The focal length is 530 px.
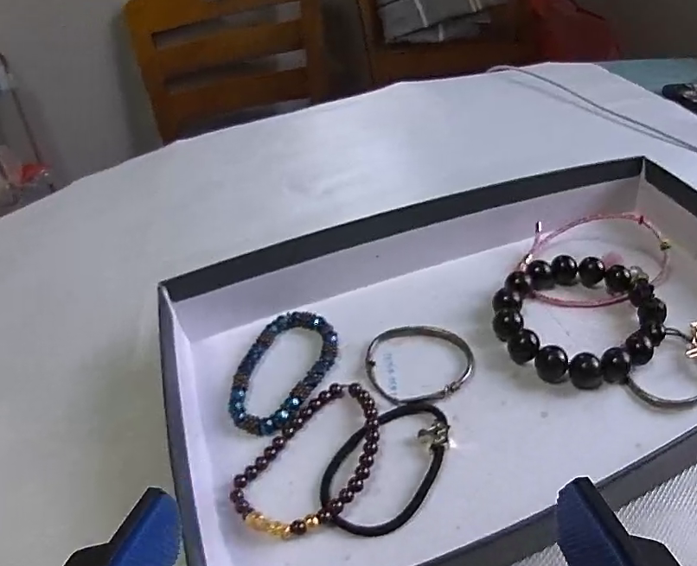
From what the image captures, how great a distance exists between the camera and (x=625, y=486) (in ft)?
0.485

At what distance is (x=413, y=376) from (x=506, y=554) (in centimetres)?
9.8

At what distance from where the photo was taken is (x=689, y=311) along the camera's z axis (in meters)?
0.237

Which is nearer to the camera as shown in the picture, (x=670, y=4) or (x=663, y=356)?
(x=663, y=356)

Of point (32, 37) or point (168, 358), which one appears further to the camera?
point (32, 37)

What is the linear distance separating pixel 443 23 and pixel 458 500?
1.110 meters

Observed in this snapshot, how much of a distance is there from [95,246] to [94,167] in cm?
93.1

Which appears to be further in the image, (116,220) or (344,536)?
(116,220)

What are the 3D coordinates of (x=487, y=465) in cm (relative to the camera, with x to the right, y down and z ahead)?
(5.3, 6.8, 18.8)

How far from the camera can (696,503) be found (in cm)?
16.0

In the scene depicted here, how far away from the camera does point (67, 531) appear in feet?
0.615

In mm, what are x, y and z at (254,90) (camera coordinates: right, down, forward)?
(-205, -426, 1105)

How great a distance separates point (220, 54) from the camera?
3.474 feet

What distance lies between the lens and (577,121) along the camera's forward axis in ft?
1.446

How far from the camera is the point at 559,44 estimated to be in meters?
1.039

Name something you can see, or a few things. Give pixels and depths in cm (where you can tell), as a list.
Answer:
- dark shallow box (544, 540): 15.1 cm
- blue beaded bracelet (282, 372)
- dark red bead bracelet (306, 462)
- black hair tie (388, 481)
- black bead bracelet (578, 320)

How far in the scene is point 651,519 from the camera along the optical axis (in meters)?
0.159

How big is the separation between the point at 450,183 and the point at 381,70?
84.0 cm
